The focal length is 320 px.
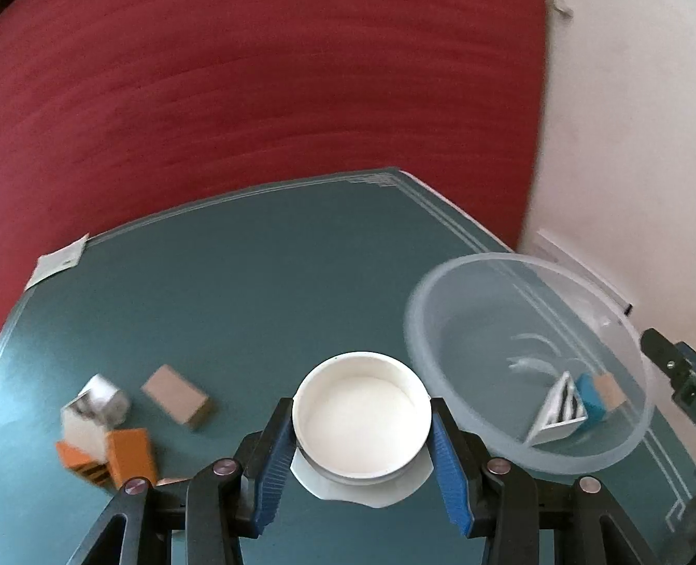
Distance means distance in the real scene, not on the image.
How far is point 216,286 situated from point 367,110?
0.437 m

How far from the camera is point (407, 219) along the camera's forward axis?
16.28 inches

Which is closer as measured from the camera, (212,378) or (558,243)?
(212,378)

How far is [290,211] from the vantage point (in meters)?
0.443

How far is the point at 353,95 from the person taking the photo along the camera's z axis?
0.519m

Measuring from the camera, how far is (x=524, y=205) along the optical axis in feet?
2.654

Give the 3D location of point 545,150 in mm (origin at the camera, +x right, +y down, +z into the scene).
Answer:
(566, -407, 748)

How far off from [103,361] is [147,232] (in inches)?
10.40

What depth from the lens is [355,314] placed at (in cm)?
27.1

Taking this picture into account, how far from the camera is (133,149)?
0.433 meters

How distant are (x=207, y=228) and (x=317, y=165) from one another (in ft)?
0.831

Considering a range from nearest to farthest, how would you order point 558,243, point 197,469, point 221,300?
point 197,469 → point 221,300 → point 558,243

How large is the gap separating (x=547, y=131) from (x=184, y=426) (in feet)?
3.362

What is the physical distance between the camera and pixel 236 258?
352 mm

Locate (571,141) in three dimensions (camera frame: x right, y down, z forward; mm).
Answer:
(595, -411, 652)

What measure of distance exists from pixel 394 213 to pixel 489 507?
40.3 cm

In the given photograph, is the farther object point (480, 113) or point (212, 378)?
point (480, 113)

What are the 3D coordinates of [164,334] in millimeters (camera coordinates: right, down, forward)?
(-171, 44, 258)

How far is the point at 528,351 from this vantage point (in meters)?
0.228

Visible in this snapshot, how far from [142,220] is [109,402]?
1.324ft

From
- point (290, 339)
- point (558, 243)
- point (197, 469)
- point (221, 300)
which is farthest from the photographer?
point (558, 243)

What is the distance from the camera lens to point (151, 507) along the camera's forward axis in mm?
52

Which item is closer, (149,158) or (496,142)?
(149,158)
